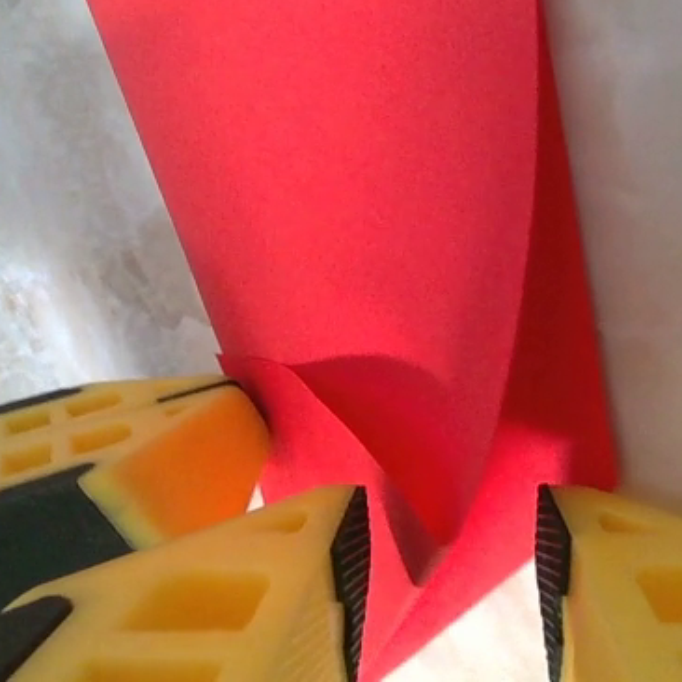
[request] My hand camera: how far up or down to the red paper sheet near (338, 161) from my aim? A rough figure will do. Spell it out.
[reply] up four centimetres
[request] Operator question: is the red paper sheet near (338, 161) on the right of the gripper?
[reply] no
[request] How far should I advance the hand so its fingertips are level with the red paper sheet near (338, 161)? A rough figure will do. Spell it out.
[reply] three centimetres
